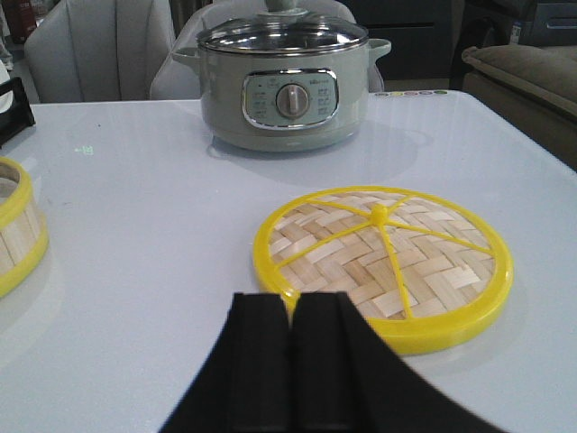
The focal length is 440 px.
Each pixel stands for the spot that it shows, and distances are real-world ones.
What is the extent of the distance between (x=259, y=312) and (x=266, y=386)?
25mm

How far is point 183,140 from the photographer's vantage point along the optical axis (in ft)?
2.220

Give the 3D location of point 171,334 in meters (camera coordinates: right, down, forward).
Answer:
(-0.085, 0.096, 0.334)

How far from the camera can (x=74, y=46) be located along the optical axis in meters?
1.456

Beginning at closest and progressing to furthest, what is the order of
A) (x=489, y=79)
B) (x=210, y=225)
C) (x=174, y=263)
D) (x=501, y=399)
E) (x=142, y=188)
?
(x=501, y=399) → (x=174, y=263) → (x=210, y=225) → (x=142, y=188) → (x=489, y=79)

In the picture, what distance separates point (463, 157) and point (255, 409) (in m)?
0.588

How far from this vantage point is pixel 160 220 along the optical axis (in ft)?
1.563

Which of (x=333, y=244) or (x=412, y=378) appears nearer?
(x=412, y=378)

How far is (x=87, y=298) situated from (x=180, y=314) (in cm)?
8.4

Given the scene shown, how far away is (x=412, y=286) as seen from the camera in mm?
331

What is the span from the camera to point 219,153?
2.061 feet

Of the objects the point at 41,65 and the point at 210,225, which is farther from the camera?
the point at 41,65

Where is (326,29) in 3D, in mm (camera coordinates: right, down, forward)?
(56, -238, 601)

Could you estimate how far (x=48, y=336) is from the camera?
0.335 metres

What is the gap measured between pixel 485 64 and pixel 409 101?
90.5 cm

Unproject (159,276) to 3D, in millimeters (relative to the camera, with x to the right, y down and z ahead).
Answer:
(-112, 62, 393)

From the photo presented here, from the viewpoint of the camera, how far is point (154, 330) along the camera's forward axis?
0.337 meters

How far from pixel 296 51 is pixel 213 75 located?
0.115m

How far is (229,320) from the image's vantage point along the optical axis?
0.334 feet

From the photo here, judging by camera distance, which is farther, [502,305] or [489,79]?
[489,79]

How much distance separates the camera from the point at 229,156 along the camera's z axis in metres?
0.621

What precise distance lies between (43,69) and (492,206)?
141.4 centimetres

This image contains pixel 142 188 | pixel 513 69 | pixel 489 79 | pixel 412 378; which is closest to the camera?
pixel 412 378
